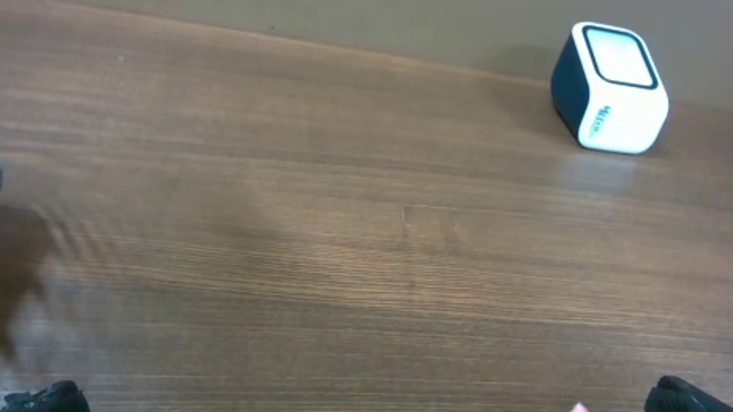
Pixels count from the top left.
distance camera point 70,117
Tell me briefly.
Depth: 40.3 cm.
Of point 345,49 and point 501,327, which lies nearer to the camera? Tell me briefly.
Point 501,327 is closer.
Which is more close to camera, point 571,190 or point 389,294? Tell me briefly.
Should be point 389,294.
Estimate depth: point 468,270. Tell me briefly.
Roughly 34.8 cm.
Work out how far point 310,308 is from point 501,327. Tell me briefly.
About 11.9 cm.
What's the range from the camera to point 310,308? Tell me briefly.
Its depth is about 30.0 cm.
